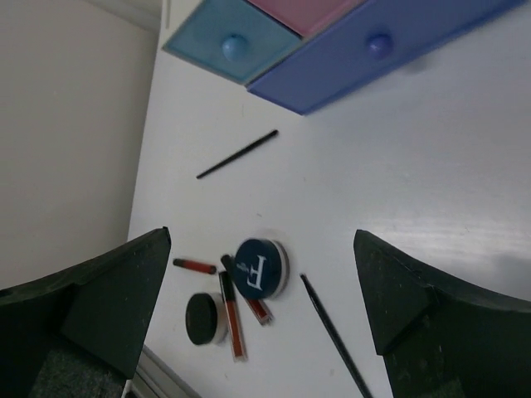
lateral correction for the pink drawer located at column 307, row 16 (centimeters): right 2.8
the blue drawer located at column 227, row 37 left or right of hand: left
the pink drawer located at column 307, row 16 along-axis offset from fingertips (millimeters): 156
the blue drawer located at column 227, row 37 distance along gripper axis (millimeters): 162
